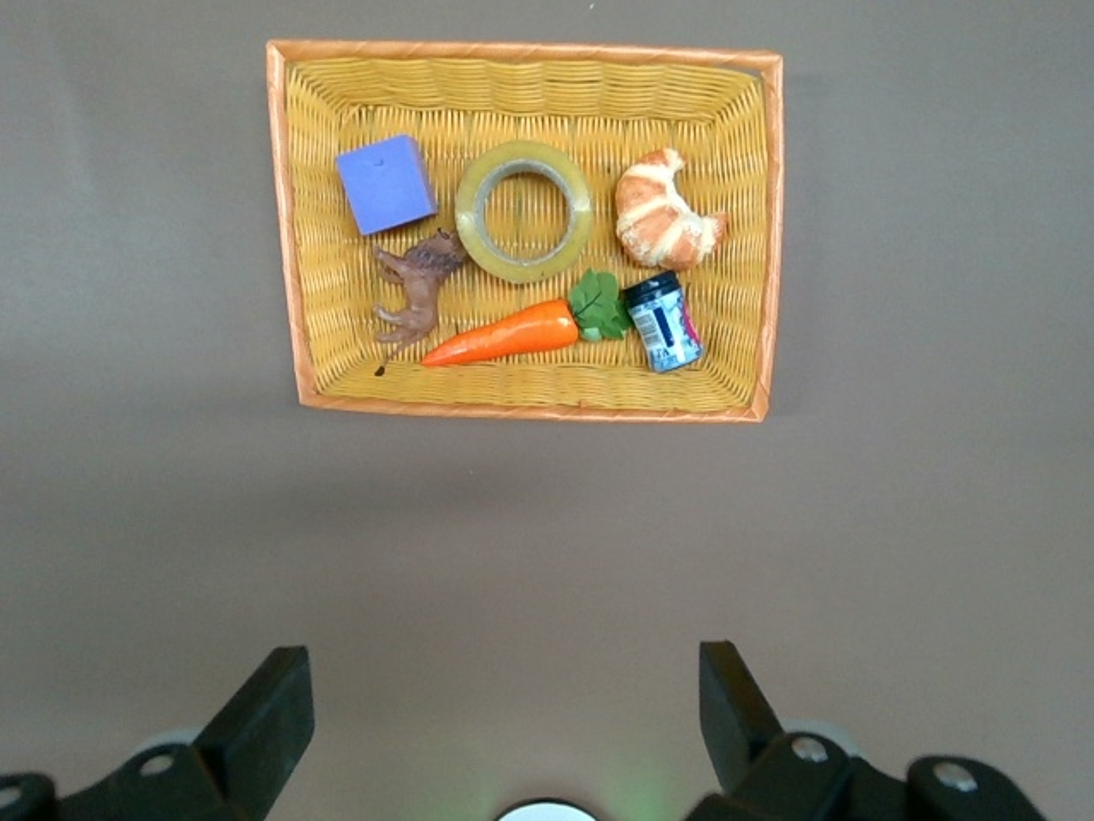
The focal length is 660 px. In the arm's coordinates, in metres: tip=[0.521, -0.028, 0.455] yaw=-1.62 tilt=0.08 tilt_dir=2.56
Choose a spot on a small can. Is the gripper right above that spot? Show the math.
Small can: at (655, 303)
Spot straight below the gripper: (554, 392)
Gap right in the image ~ 0.084 m
Gap up in the image ~ 0.074 m
Image right, in the arm's axes = (cos(yaw), sin(yaw)) = (cos(-1.62), sin(-1.62)) = (-0.049, -0.999)
Image up, in the arm's axes = (-sin(yaw), cos(yaw)) = (0.999, -0.049)
Move = gap right * image right + gap up * image up = 0.084 * (-0.049, -0.999) + 0.074 * (0.999, -0.049) = (0.070, -0.088) m
New position = tip + move = (0.521, -0.028) + (0.070, -0.088) = (0.591, -0.116) m
Distance to move = sqrt(0.070**2 + (-0.088)**2) = 0.112 m
Lined up (within 0.02 m)? 0.112 >= 0.02, so no
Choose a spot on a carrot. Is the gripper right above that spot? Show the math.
Carrot: at (594, 315)
Spot straight below the gripper: (554, 392)
Gap right in the image ~ 0.034 m
Gap up in the image ~ 0.065 m
Image right, in the arm's axes = (cos(yaw), sin(yaw)) = (cos(-1.62), sin(-1.62)) = (-0.049, -0.999)
Image up, in the arm's axes = (-sin(yaw), cos(yaw)) = (0.999, -0.049)
Move = gap right * image right + gap up * image up = 0.034 * (-0.049, -0.999) + 0.065 * (0.999, -0.049) = (0.063, -0.037) m
New position = tip + move = (0.521, -0.028) + (0.063, -0.037) = (0.584, -0.065) m
Distance to move = sqrt(0.063**2 + (-0.037)**2) = 0.073 m
Lined up (within 0.02 m)? 0.073 >= 0.02, so no
